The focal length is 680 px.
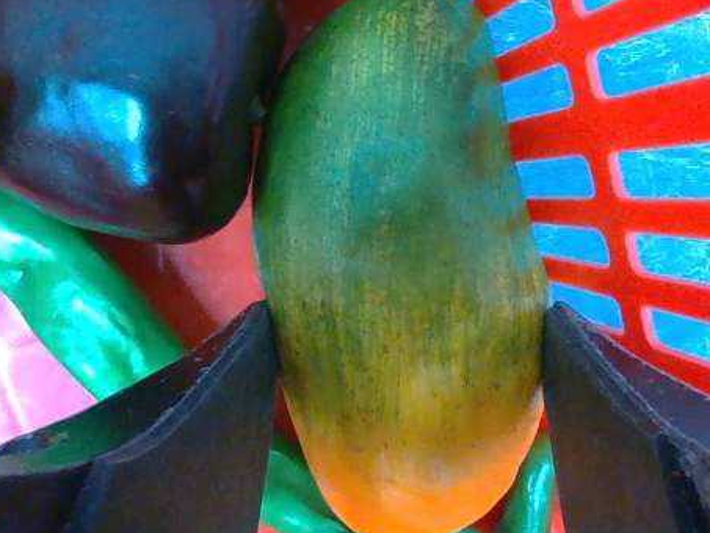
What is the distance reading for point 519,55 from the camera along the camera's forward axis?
13.7cm

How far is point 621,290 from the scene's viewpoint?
13.0 cm

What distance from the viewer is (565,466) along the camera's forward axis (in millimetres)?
119

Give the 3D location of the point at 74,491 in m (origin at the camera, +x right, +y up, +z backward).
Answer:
(-0.024, -0.019, -0.061)

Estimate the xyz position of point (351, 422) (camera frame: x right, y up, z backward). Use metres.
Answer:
(0.000, -0.029, -0.130)

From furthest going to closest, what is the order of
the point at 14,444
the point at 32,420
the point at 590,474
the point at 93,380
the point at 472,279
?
the point at 32,420, the point at 93,380, the point at 472,279, the point at 590,474, the point at 14,444

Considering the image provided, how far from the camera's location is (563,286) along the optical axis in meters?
0.150

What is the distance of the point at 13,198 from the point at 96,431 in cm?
7.7

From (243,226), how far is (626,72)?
0.096 m

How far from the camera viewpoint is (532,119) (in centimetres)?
14.0

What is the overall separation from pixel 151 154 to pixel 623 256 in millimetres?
87

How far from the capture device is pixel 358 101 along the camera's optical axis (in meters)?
0.122

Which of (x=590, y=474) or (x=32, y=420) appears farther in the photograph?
(x=32, y=420)

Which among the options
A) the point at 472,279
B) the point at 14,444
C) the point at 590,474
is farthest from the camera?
the point at 472,279

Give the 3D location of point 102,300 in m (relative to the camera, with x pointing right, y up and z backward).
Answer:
(-0.051, -0.007, -0.144)

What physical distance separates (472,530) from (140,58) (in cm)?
13.1

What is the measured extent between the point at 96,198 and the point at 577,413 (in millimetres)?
89

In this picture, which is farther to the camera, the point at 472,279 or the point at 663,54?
the point at 472,279

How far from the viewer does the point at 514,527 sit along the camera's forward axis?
0.175 metres

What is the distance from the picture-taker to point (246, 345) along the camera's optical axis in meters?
0.119

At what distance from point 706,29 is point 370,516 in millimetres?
108

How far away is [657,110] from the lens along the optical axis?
0.343 feet

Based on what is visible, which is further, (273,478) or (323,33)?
(273,478)
